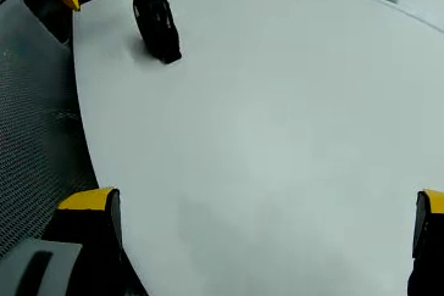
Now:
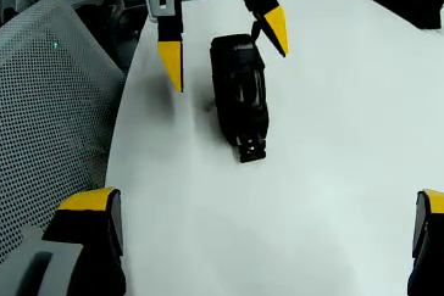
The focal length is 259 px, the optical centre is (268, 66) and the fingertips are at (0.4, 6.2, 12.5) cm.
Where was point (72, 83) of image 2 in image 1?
[37, 59]
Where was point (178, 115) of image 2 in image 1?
[118, 56]
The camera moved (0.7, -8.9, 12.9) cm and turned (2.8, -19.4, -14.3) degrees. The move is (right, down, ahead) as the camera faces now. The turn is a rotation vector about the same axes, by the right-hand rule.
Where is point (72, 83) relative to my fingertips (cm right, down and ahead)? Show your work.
In image 1: (37, 59)
Lens distortion: too large to triangulate
Estimated depth ≈ 24.2 cm
Right of the camera ≈ -23.1 cm
Down from the camera ≈ 2.0 cm
Offset = (right, down, depth) − fingertips = (-23.1, 2.0, 24.2) − (0.4, 6.2, 12.5) = (-23.5, -4.2, 11.7) cm
Between the fingers? no
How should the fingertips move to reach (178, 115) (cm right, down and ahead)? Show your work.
In image 1: (118, 56)
Lens distortion: too large to triangulate
Estimated depth ≈ 26.9 cm
Right of the camera ≈ -9.8 cm
Down from the camera ≈ 5.3 cm
Offset = (right, down, depth) − fingertips = (-9.8, 5.3, 26.9) − (0.4, 6.2, 12.5) = (-10.2, -0.9, 14.4) cm
Between the fingers? no
